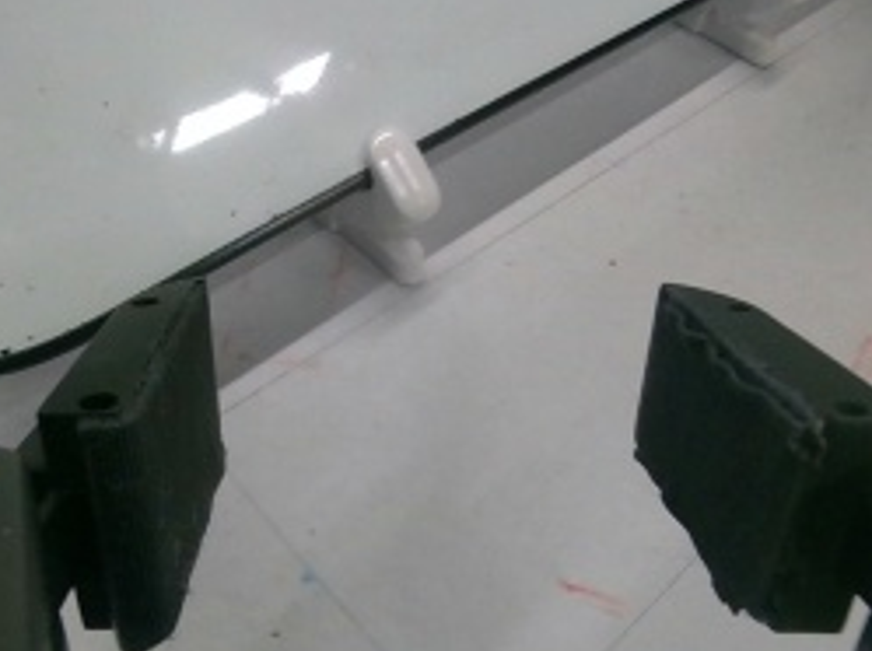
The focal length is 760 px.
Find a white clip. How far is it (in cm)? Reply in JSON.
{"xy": [376, 225], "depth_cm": 18.5}
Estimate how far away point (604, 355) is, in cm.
19.0
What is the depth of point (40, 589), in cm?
6.3
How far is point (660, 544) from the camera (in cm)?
16.3
